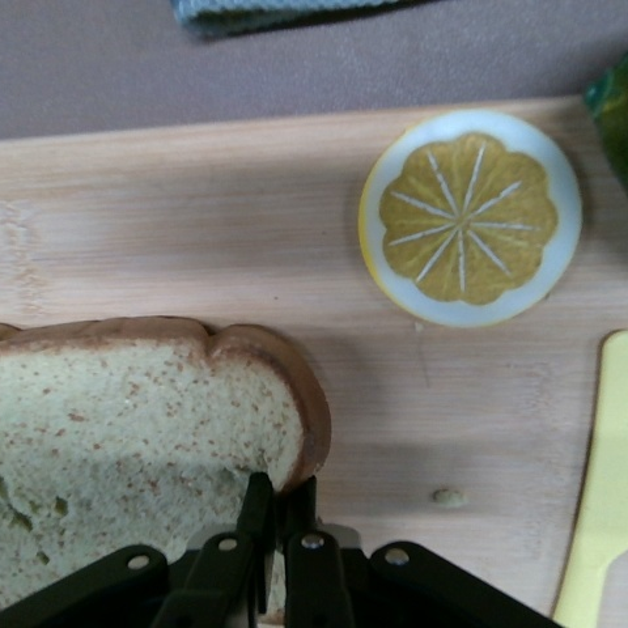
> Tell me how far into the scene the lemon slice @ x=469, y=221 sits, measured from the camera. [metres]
0.135 metres
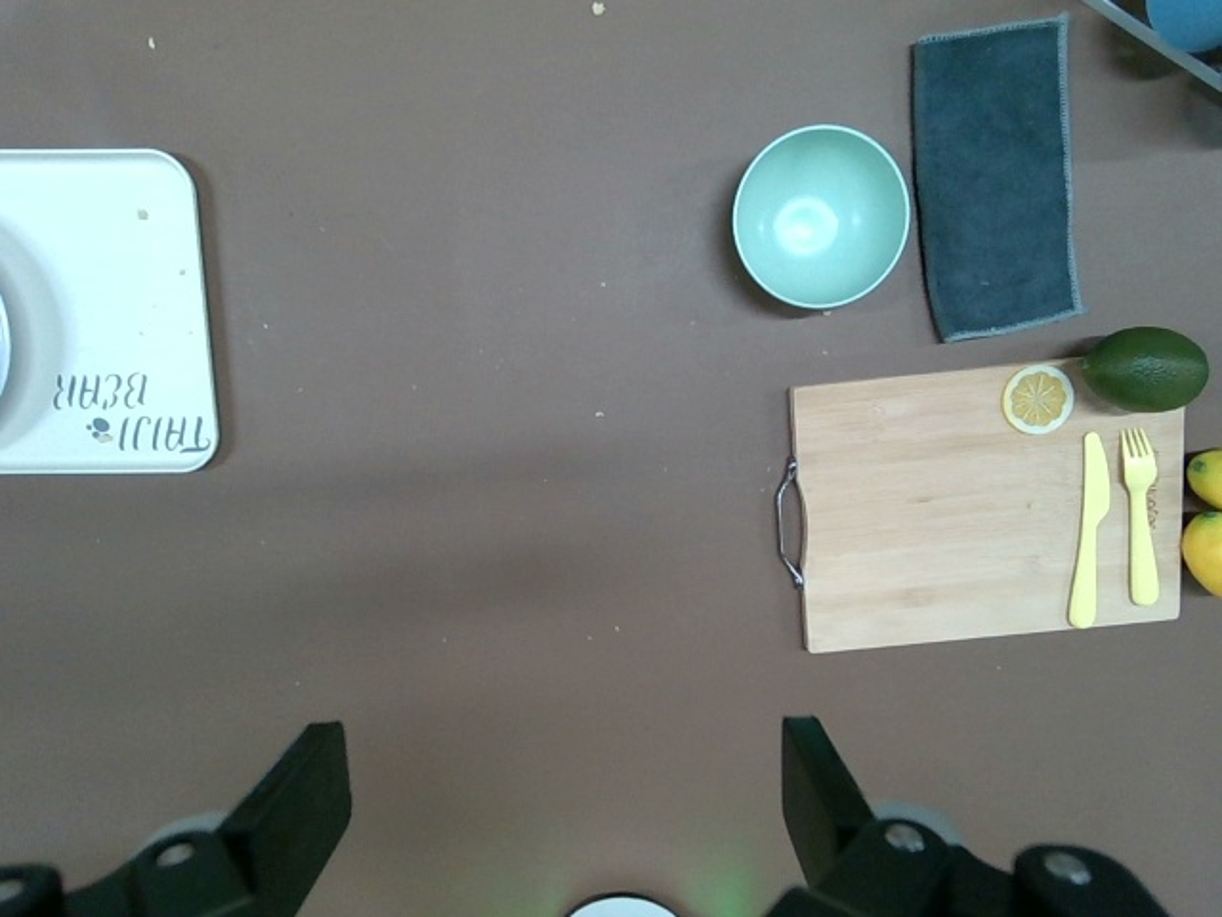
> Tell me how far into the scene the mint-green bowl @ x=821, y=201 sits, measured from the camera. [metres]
0.585 metres
